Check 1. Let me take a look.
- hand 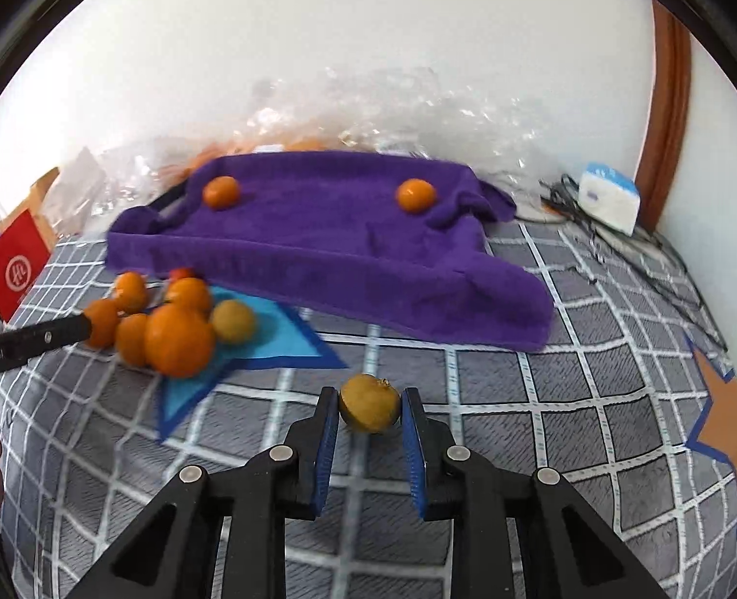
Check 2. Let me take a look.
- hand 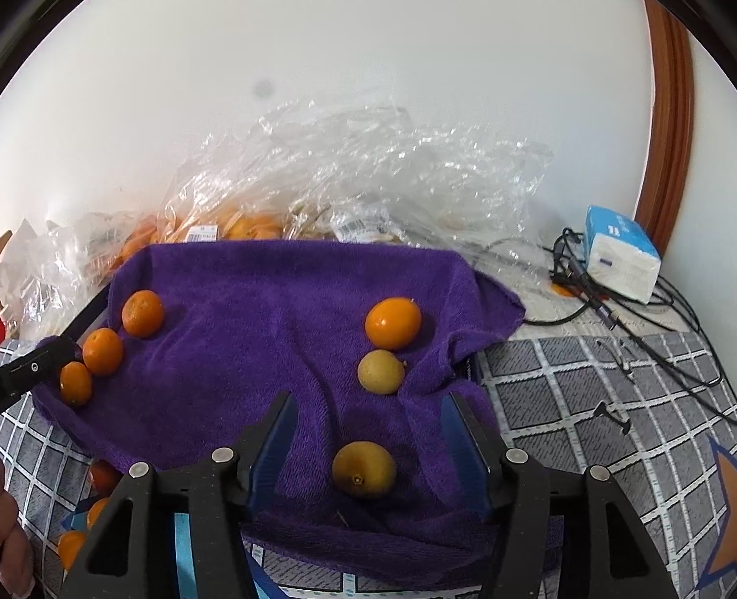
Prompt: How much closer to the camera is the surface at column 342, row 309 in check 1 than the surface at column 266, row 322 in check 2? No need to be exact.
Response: 4 cm

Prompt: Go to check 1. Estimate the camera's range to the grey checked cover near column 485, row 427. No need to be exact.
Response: 12 cm

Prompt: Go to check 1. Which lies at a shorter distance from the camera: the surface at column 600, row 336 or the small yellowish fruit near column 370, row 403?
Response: the small yellowish fruit near column 370, row 403

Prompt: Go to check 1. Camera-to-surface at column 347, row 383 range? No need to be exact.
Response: 11 cm

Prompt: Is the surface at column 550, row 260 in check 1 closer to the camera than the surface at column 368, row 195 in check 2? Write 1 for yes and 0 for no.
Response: 1

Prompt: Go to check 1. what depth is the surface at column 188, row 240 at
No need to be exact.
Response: 18 cm

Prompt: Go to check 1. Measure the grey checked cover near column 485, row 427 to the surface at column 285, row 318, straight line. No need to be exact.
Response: 13 cm

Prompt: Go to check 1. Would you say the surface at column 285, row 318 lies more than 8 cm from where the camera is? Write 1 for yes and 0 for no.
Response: 1

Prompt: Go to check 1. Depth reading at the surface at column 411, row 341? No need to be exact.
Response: 16 cm

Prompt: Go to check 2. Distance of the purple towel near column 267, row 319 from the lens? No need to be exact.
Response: 21 cm

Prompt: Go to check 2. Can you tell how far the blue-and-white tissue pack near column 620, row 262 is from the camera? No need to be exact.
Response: 23 cm

